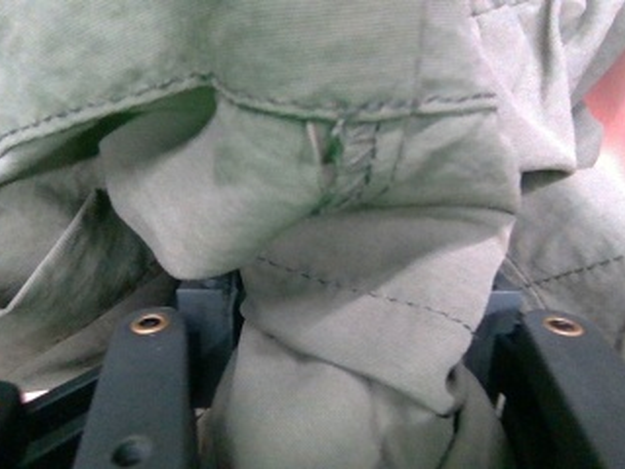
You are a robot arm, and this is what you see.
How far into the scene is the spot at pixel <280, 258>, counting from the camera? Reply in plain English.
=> From the lens, the spot at pixel <280, 258> is about 7cm away.
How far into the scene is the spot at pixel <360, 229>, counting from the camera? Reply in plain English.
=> From the lens, the spot at pixel <360, 229> is about 7cm away.
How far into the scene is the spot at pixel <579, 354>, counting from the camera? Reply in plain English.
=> From the lens, the spot at pixel <579, 354> is about 7cm away.
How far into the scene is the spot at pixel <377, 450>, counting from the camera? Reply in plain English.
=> From the lens, the spot at pixel <377, 450> is about 6cm away.
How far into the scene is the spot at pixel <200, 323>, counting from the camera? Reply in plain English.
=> From the lens, the spot at pixel <200, 323> is about 8cm away.
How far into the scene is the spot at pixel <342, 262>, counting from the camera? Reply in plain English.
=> From the lens, the spot at pixel <342, 262> is about 7cm away.
